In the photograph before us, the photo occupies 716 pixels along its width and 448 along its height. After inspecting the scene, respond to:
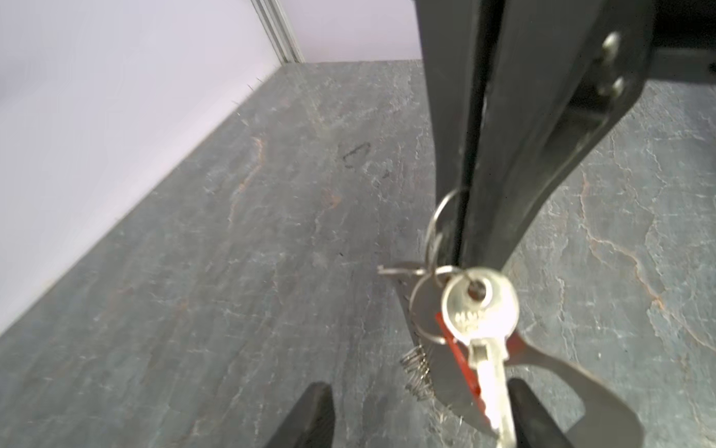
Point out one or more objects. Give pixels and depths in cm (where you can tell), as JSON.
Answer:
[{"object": "silvery key", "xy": [480, 317], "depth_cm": 8.2}, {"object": "red-orange tag", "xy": [461, 364]}, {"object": "small coil spring", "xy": [415, 374]}]

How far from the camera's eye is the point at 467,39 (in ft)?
0.240

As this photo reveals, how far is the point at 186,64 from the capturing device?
60.8cm

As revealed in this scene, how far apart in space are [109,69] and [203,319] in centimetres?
38.0

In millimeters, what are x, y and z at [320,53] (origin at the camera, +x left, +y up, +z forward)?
(72, 329, 719)

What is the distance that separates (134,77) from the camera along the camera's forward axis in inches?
21.75

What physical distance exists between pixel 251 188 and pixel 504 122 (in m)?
0.442

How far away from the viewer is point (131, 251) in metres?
0.475

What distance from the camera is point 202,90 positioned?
635 mm

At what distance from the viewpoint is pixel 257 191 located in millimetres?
469

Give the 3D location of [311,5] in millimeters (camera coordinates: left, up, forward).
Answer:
(85, 384, 655)

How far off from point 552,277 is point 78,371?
0.442m

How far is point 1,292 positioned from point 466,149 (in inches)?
23.11

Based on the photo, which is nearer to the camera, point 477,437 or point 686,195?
point 477,437

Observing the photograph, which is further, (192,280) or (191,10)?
(191,10)

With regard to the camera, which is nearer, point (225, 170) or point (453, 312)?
point (453, 312)

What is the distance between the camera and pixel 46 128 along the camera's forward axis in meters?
0.485

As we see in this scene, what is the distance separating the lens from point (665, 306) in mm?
225
